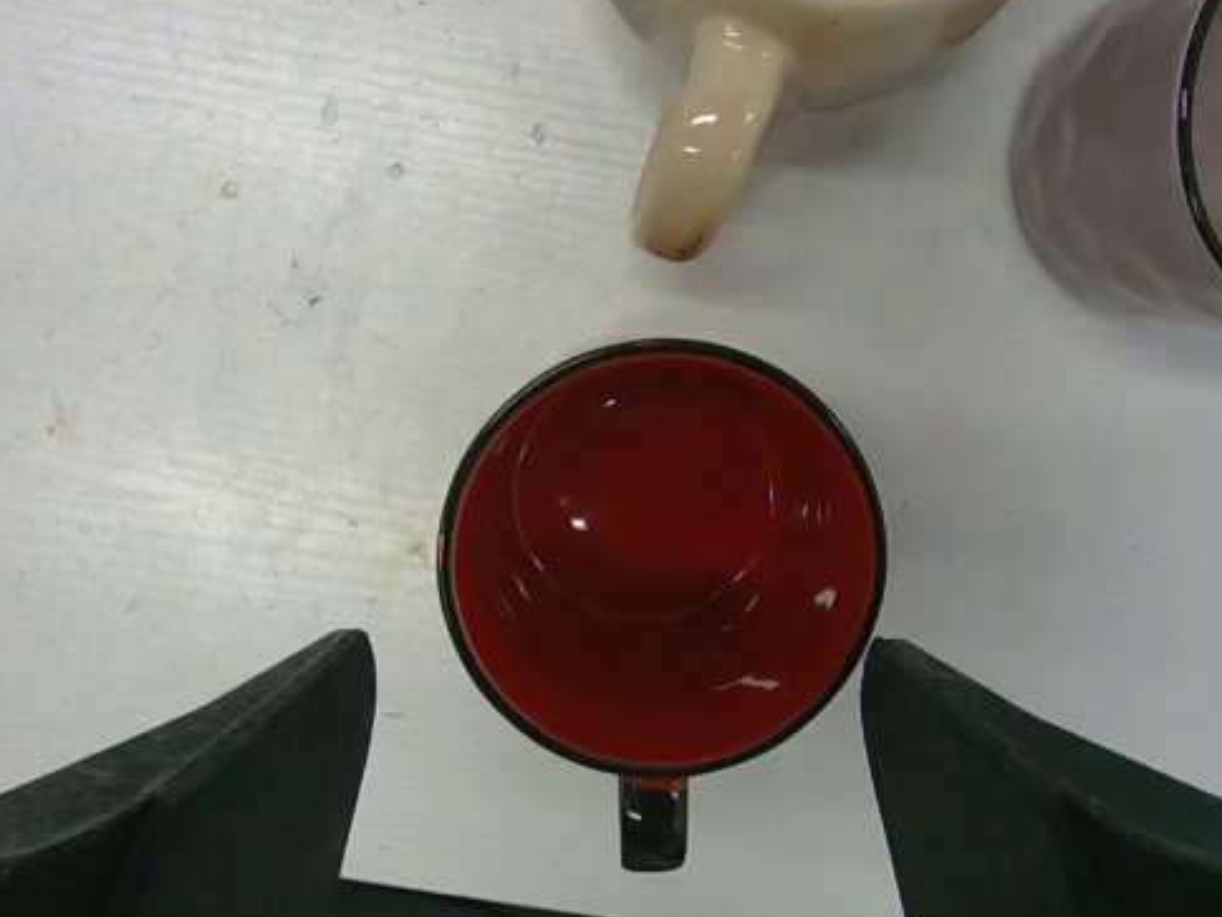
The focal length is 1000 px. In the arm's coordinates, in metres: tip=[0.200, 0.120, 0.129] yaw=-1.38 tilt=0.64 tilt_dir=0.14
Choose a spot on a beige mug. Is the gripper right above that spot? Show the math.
Beige mug: pixel (794, 1)
Where the gripper would land: (608, 495)
Gap right in the image ≈ 0.032 m
Gap up in the image ≈ 0.102 m
Image right, in the arm's axes = (cos(yaw), sin(yaw)) = (cos(-1.38), sin(-1.38)) = (0.190, -0.982)
Image up, in the arm's axes = (-sin(yaw), cos(yaw)) = (0.982, 0.190)
Move = gap right × image right + gap up × image up = 0.032 × (0.190, -0.982) + 0.102 × (0.982, 0.190) = (0.106, -0.012) m
New position = tip + move = (0.200, 0.120) + (0.106, -0.012) = (0.306, 0.108) m
Length of the move = √(0.106² + (-0.012)²) = 0.107 m
Lined up (within 0.02 m)? 0.107 ≥ 0.02, so no
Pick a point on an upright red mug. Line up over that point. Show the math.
Upright red mug: pixel (662, 557)
Where the gripper would land: (608, 495)
Gap right in the image ≈ 0.015 m
Gap up in the image ≈ -0.017 m
Image right, in the arm's axes = (cos(yaw), sin(yaw)) = (cos(-1.38), sin(-1.38)) = (0.190, -0.982)
Image up, in the arm's axes = (-sin(yaw), cos(yaw)) = (0.982, 0.190)
Move = gap right × image right + gap up × image up = 0.015 × (0.190, -0.982) + (-0.017) × (0.982, 0.190) = (-0.014, -0.018) m
New position = tip + move = (0.200, 0.120) + (-0.014, -0.018) = (0.186, 0.102) m
Length of the move = √((-0.014)² + (-0.018)²) = 0.023 m
Already lined up (within 0.02 m)? 0.023 ≥ 0.02, so no
